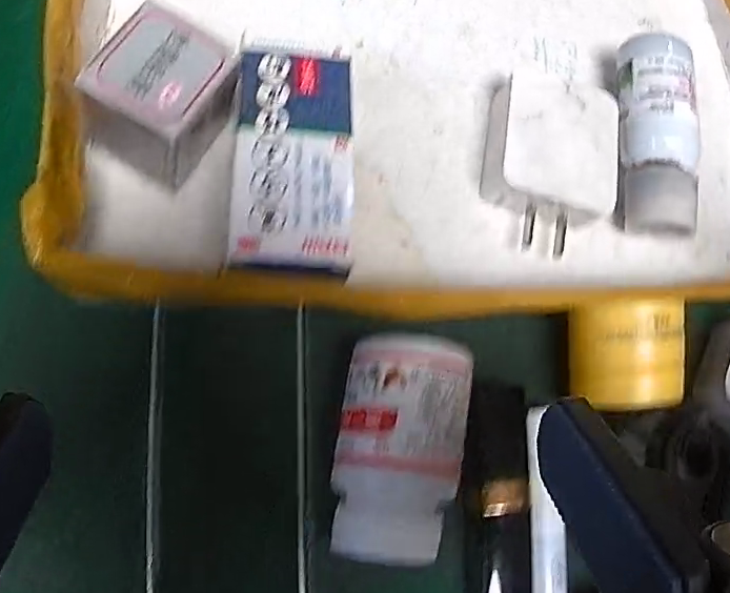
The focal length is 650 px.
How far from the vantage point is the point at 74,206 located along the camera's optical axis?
0.163 metres

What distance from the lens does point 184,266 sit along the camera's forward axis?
193 mm

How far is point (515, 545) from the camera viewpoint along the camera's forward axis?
0.591 feet

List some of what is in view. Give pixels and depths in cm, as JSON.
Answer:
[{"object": "grey box", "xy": [151, 83], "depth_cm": 15.6}, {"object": "blue-and-white medicine box", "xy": [293, 158], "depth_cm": 17.5}, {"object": "white charger", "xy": [546, 150], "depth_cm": 20.9}, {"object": "white bottle", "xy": [398, 461], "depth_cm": 16.2}, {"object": "yellow roll", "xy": [624, 346], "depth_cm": 18.4}, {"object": "grey-white bottle", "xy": [657, 123], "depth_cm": 21.5}]

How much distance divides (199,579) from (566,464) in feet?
0.394

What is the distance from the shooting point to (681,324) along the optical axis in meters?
0.187

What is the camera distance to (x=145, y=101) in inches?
6.09

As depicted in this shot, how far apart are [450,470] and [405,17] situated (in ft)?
0.557

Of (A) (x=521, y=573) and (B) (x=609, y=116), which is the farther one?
(B) (x=609, y=116)

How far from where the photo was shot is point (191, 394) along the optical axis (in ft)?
0.615

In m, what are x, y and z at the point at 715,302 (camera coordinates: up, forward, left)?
(-0.006, 0.242, -0.147)

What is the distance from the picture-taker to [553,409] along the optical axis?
0.108 m

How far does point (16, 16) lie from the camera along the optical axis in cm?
20.7

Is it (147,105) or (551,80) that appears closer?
(147,105)

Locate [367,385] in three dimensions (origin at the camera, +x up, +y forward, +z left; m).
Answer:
(-0.024, 0.172, -0.001)

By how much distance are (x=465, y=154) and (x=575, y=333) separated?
0.076 metres

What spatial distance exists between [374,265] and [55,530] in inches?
5.11

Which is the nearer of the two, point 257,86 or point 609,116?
point 257,86
